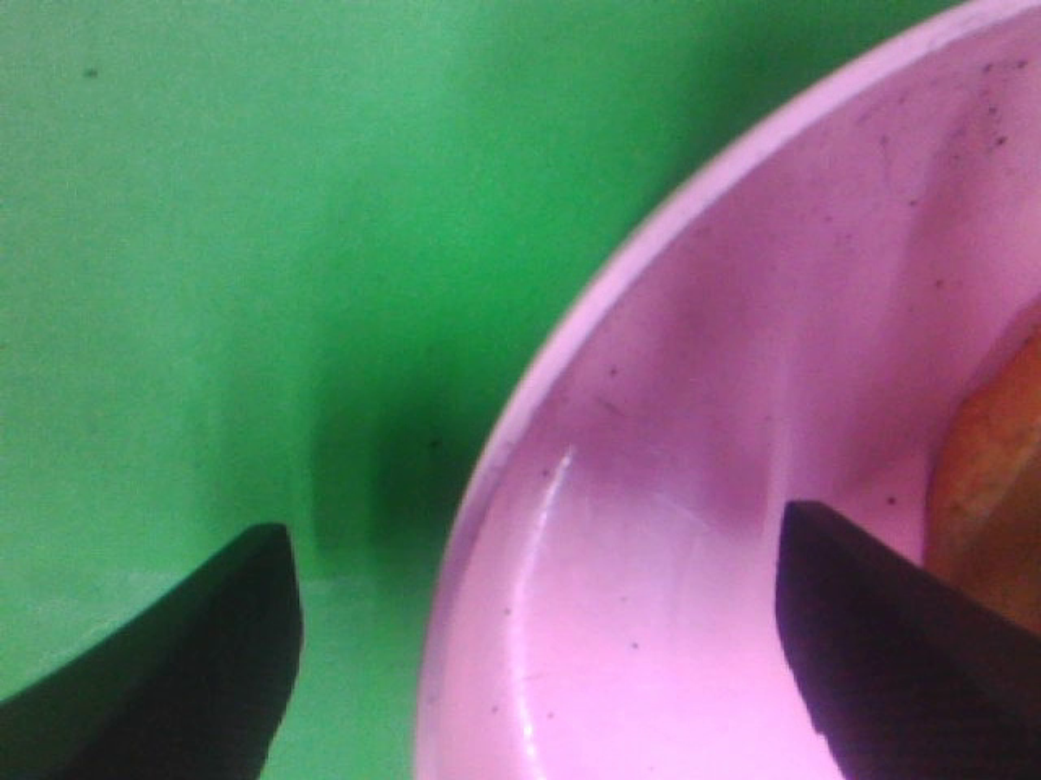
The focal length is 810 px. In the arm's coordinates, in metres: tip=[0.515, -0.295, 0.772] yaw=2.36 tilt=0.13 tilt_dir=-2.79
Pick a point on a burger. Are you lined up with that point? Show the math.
Burger: pixel (996, 488)
Spot straight below the gripper: (519, 553)
Error right in the image ≈ 0.069 m
Error up in the image ≈ 0.012 m
Image right, in the arm's axes = (cos(yaw), sin(yaw)) = (cos(2.36), sin(2.36)) = (-0.710, 0.704)
Image up, in the arm's axes = (-sin(yaw), cos(yaw)) = (-0.704, -0.710)
Move = error right × image right + error up × image up = 0.069 × (-0.710, 0.704) + 0.012 × (-0.704, -0.710) = (-0.057, 0.040) m
Target = tip + move = (0.515, -0.295) + (-0.057, 0.040) = (0.458, -0.255) m
Distance to move = √((-0.057)² + 0.040²) = 0.070 m
Lined up (within 0.02 m)? 0.070 ≥ 0.02, so no
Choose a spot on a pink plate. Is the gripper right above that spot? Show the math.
Pink plate: pixel (651, 537)
Spot straight below the gripper: (519, 553)
Error right in the image ≈ 0.021 m
Error up in the image ≈ 0.002 m
Image right, in the arm's axes = (cos(yaw), sin(yaw)) = (cos(2.36), sin(2.36)) = (-0.710, 0.704)
Image up, in the arm's axes = (-sin(yaw), cos(yaw)) = (-0.704, -0.710)
Move = error right × image right + error up × image up = 0.021 × (-0.710, 0.704) + 0.002 × (-0.704, -0.710) = (-0.016, 0.013) m
Target = tip + move = (0.515, -0.295) + (-0.016, 0.013) = (0.499, -0.282) m
Distance to move = √((-0.016)² + 0.013²) = 0.021 m
Lined up (within 0.02 m)? 0.021 ≥ 0.02, so no
